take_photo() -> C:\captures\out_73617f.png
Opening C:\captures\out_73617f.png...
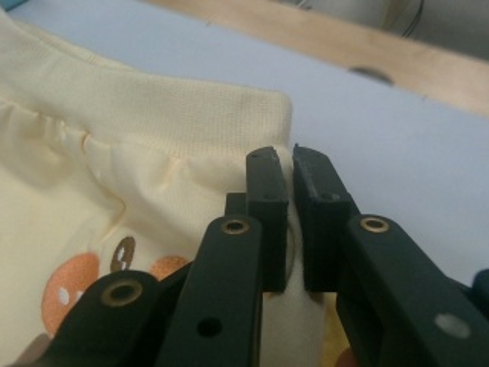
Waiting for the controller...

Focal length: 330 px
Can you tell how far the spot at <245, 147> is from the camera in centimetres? 11.3 cm
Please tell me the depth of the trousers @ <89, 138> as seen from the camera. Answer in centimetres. 13.7 cm
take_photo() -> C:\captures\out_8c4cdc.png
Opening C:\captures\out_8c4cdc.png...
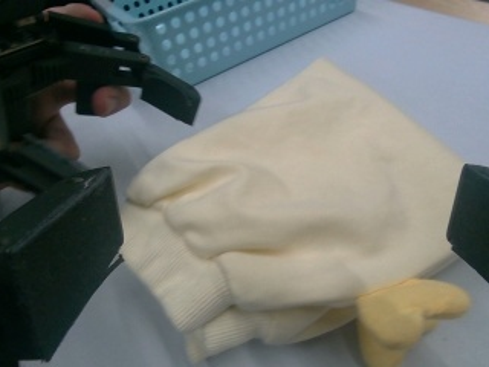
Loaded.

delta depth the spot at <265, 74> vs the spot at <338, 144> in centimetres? 16.1 cm
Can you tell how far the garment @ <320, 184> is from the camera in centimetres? 17.1 cm
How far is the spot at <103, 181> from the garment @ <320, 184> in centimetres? 11.6 cm
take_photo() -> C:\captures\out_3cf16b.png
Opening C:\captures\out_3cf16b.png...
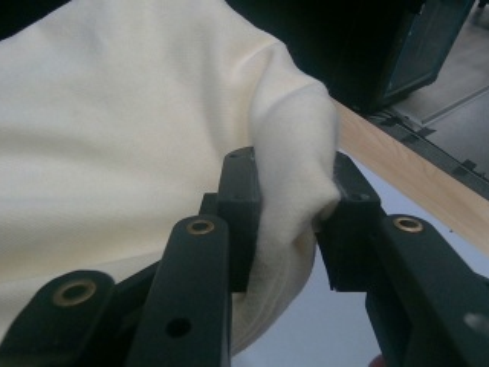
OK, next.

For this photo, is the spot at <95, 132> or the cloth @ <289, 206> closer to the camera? The cloth @ <289, 206>
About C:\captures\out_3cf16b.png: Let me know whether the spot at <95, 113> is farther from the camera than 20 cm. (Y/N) N
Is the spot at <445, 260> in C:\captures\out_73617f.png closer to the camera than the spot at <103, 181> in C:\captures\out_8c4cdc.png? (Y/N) N
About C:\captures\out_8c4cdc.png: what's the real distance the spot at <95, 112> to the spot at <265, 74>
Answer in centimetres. 19.8 cm
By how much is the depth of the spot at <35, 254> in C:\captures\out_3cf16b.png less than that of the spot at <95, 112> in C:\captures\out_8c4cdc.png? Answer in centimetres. 8.0 cm
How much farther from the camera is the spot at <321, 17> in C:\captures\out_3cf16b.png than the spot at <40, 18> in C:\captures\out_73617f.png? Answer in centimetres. 88.9 cm
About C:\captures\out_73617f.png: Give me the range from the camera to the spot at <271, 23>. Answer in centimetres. 34.8 cm
